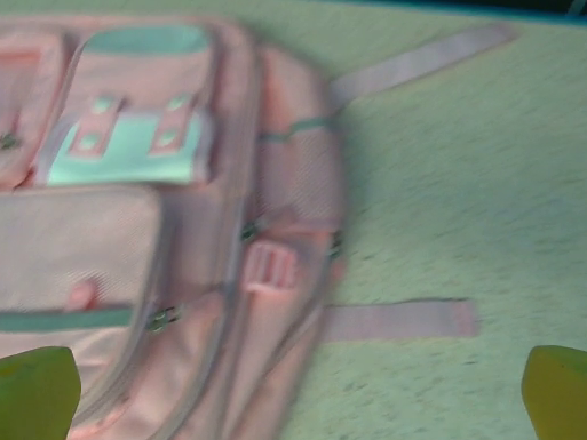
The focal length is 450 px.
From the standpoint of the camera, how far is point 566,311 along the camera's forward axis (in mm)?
321

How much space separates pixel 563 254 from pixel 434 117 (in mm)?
155

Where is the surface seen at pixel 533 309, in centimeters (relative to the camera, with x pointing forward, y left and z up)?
(32.4, -17.4, -6.4)

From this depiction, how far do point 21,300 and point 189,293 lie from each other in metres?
0.099

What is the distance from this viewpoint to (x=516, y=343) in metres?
0.315

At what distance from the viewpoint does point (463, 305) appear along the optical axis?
0.328 meters

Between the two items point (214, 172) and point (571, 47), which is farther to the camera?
point (571, 47)

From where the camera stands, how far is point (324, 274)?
0.309 meters

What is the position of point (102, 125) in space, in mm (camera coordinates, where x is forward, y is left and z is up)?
(318, 137, 68)

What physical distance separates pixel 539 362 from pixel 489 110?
1.177ft

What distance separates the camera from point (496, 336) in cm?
31.8

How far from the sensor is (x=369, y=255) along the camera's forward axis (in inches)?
13.80

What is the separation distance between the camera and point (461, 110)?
1.317 ft

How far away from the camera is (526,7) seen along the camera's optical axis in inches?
17.96

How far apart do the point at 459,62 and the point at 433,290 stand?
23.1 cm

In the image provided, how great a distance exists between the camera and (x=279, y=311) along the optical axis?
280 millimetres

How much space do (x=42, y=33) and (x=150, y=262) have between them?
0.250m

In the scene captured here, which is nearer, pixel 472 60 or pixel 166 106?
pixel 166 106

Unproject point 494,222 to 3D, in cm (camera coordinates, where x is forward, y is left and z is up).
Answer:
(35.4, -16.0, -0.2)

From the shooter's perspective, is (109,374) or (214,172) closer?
(109,374)

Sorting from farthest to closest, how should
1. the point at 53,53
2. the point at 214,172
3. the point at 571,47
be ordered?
the point at 571,47
the point at 53,53
the point at 214,172

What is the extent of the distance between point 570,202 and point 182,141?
0.305 metres

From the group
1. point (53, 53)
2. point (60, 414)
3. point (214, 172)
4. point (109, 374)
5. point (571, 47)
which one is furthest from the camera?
point (571, 47)
